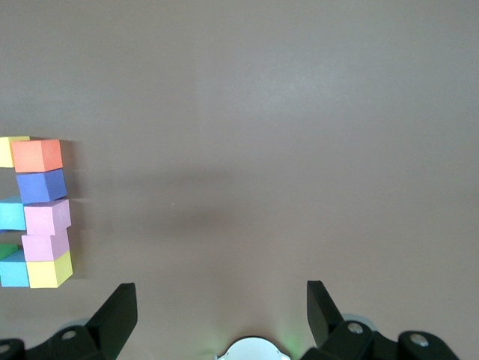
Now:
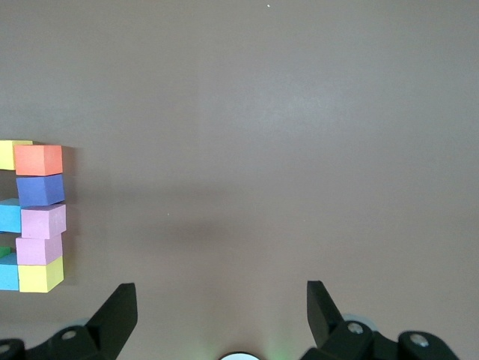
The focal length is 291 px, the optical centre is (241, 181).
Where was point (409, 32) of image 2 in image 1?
out of view
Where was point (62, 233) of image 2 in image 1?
[67, 228]
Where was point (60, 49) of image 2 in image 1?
[50, 39]
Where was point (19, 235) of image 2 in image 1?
[25, 232]
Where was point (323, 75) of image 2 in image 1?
[326, 51]
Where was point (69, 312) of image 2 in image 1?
[81, 305]
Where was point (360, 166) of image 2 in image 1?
[367, 146]
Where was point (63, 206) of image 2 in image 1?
[66, 201]
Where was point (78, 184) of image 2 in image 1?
[80, 178]
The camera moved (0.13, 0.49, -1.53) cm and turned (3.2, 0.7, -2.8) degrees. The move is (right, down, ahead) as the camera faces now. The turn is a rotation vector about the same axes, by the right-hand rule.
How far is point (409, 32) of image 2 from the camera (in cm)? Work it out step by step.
Match in image 1: out of view, so can't triangulate
Depth by eye ≈ 60.5 cm
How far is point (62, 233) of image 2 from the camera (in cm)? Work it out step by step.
Match in image 1: (67, 228)
Lens distortion: small
With the camera's turn undone = (67, 228) rotated by (-3.2, -0.7, 2.8) degrees = (58, 236)
Shift in x = 58 - 62 = -4 px, too small to triangulate
Depth by eye ≈ 67.4 cm
